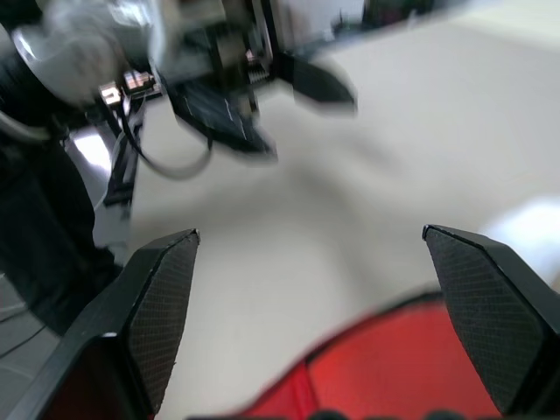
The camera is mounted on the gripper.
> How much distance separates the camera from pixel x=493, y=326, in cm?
The depth is 7.1 centimetres.
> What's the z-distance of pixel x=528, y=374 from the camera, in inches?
Maybe 2.4 inches.
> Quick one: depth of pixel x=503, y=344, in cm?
About 6.8 centimetres from the camera.
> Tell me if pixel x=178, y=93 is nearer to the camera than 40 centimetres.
Yes
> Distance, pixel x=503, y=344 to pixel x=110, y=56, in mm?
Around 281 millimetres.
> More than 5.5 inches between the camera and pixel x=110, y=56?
Yes
